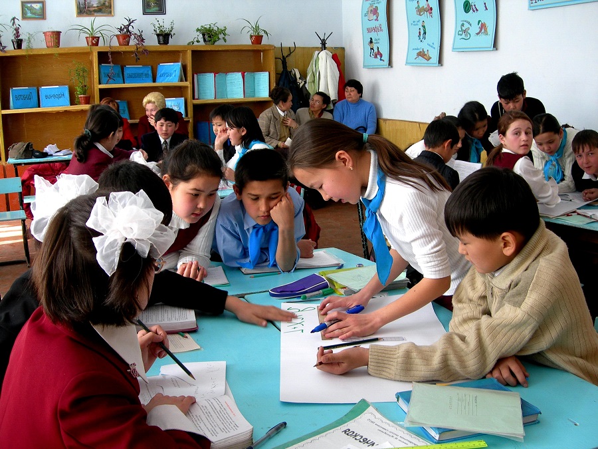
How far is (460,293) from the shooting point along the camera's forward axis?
1.45 meters

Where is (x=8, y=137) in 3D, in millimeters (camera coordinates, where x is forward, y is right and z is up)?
(6258, -3166, 950)

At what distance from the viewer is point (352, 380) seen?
1.24 metres

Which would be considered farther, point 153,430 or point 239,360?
point 239,360

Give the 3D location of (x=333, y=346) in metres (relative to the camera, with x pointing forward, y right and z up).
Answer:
(1.39, 0.08, -0.30)

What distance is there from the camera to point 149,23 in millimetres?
6629

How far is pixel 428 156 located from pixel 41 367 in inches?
101

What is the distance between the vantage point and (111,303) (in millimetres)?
895

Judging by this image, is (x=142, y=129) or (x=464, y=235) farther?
(x=142, y=129)

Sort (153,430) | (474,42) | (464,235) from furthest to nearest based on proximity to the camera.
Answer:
1. (474,42)
2. (464,235)
3. (153,430)

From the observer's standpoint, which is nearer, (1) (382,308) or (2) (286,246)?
(1) (382,308)

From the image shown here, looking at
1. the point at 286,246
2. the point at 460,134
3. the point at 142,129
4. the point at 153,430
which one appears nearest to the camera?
the point at 153,430

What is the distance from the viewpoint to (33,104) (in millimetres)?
6164

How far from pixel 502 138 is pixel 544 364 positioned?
2.25 m

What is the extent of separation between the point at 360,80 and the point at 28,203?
4385 millimetres

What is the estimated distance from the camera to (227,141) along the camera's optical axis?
487 centimetres

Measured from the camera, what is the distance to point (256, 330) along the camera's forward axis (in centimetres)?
155

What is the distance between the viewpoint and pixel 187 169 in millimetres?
2041

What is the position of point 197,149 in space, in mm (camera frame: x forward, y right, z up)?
(2088, -371, 271)

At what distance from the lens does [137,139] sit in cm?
654

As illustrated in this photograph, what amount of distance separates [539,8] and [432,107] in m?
1.63

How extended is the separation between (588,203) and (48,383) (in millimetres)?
3013

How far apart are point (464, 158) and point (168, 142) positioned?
8.28ft
